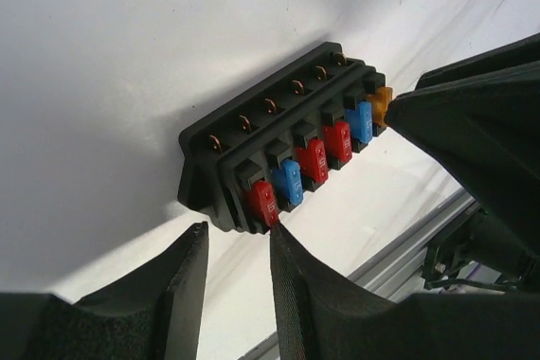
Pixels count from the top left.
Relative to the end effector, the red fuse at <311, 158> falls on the right.
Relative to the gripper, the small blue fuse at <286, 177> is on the right.
